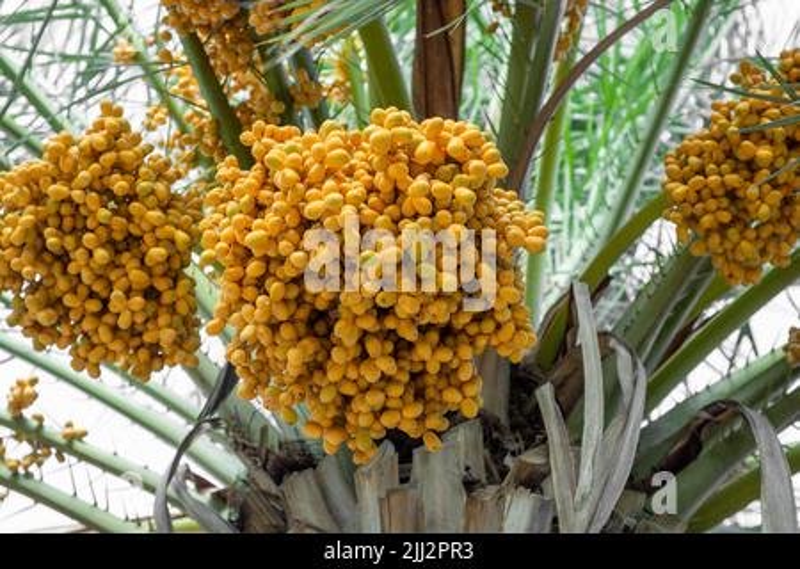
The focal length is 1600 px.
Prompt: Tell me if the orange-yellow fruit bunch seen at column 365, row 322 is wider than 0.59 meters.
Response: no

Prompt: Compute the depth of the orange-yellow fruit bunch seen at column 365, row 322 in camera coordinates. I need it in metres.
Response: 2.05

